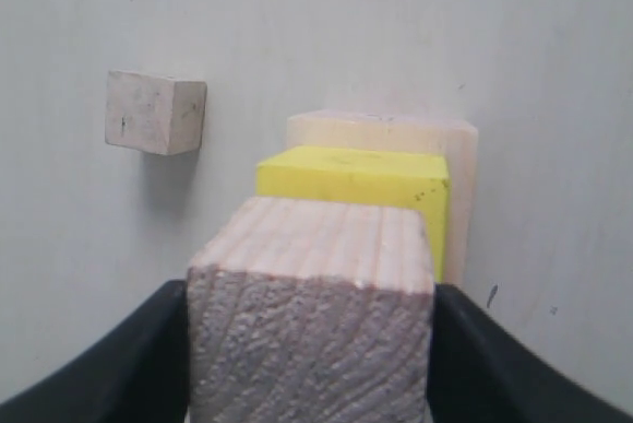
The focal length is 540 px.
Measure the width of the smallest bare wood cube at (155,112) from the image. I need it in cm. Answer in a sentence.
The width of the smallest bare wood cube at (155,112) is 5.3 centimetres.
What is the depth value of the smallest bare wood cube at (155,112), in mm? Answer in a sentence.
Measured from the camera, the smallest bare wood cube at (155,112) is 281 millimetres away.
